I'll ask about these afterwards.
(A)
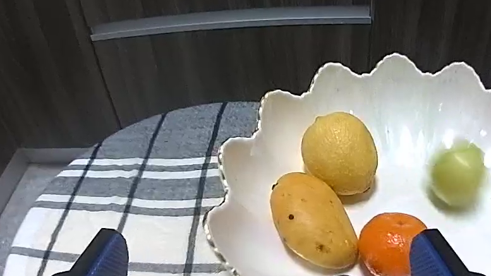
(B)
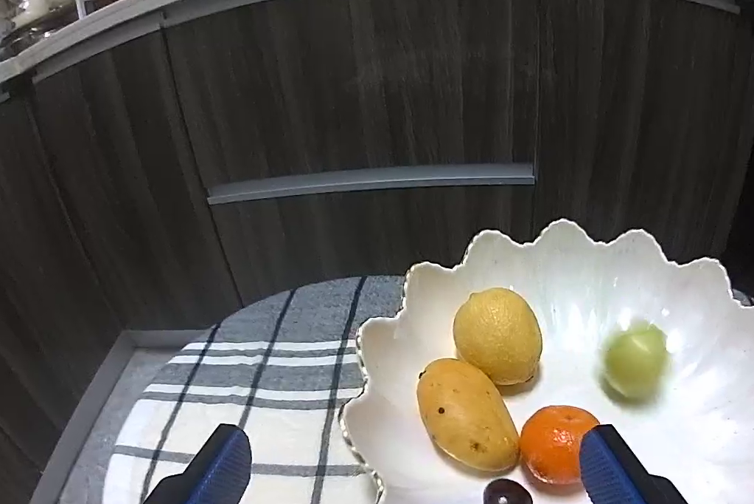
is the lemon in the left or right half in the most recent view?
Right.
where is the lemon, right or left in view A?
Right.
